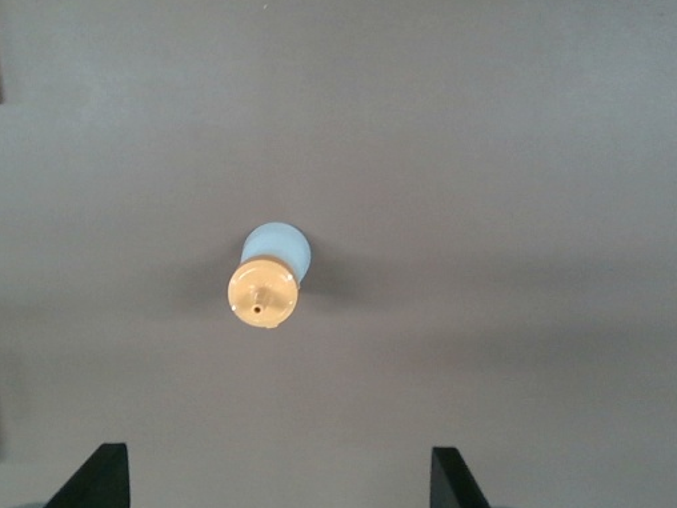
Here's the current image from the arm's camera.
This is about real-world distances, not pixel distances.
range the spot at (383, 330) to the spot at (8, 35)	48 cm.
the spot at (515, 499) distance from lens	60 cm.
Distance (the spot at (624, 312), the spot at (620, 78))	24 cm.
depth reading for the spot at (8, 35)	50 cm.
